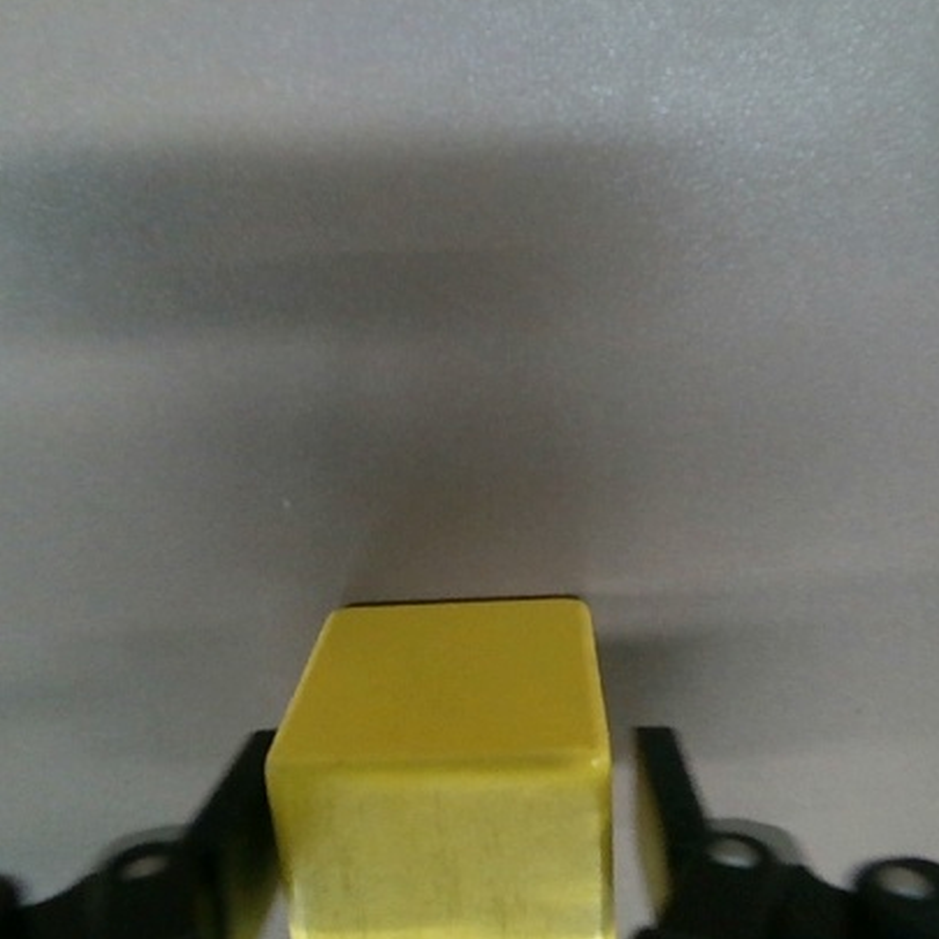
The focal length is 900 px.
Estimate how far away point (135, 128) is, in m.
0.15
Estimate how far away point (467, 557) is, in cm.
16.9
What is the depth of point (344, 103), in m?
0.15
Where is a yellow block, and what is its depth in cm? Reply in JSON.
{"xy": [437, 763], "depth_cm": 12.3}
